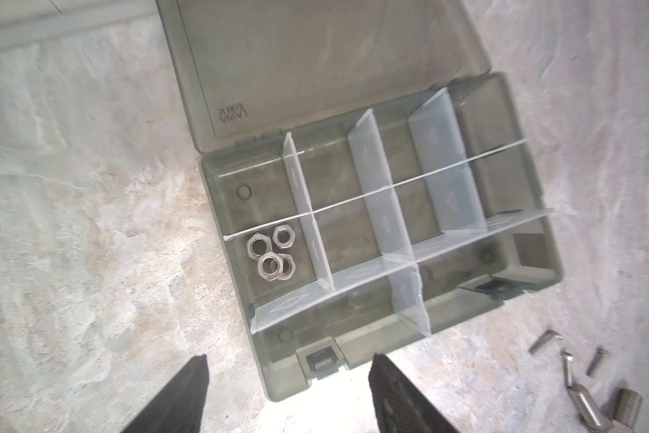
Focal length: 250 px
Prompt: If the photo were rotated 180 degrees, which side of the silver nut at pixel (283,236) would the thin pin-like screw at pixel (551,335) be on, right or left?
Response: left

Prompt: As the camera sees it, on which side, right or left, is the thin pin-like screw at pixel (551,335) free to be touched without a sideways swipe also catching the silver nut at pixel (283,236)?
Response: right

